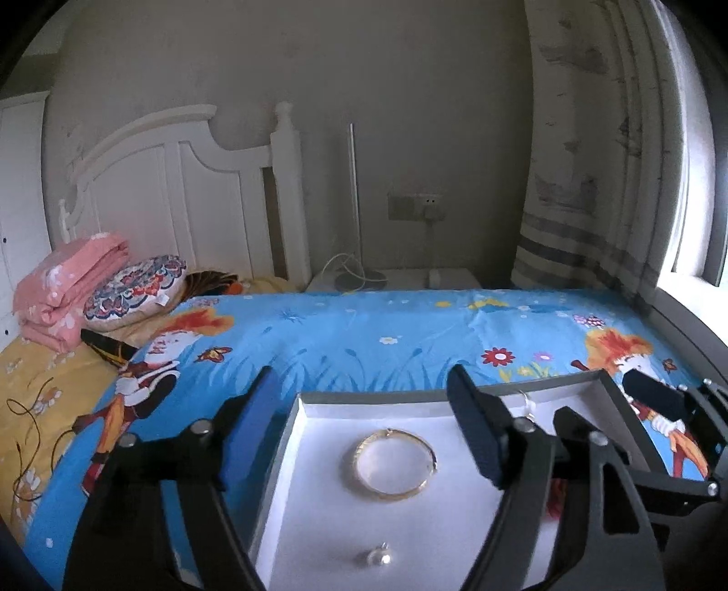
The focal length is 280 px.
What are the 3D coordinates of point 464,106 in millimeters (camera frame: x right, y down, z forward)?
(310, -589, 668)

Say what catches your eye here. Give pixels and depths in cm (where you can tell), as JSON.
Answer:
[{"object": "white headboard", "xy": [182, 191], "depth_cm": 79.7}, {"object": "patterned cushion", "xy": [137, 287], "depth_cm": 55.8}, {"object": "folded pink blanket", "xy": [68, 291]}, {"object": "blue cartoon-print bedsheet", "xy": [364, 337], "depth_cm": 33.5}, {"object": "curtain", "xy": [605, 182]}, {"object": "gold bangle", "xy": [395, 463]}]

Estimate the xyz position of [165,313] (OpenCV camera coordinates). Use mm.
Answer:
(-501, 36, 584)

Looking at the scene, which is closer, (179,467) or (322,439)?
(179,467)

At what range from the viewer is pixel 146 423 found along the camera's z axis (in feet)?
0.67

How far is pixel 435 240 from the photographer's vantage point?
87.5 cm

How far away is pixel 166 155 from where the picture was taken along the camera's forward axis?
73.1cm

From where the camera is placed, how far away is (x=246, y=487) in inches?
6.45

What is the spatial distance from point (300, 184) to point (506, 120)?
2.264 ft

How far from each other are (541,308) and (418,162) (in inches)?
23.52

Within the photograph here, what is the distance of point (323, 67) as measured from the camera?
2.080ft

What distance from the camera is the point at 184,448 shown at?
0.220 feet

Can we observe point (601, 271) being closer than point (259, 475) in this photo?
No

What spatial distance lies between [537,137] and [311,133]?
63.9cm

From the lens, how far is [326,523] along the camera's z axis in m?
0.14

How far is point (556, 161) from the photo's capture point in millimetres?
474

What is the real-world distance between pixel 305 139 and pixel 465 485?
2.917 feet

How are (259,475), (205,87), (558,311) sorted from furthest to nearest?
(205,87)
(558,311)
(259,475)
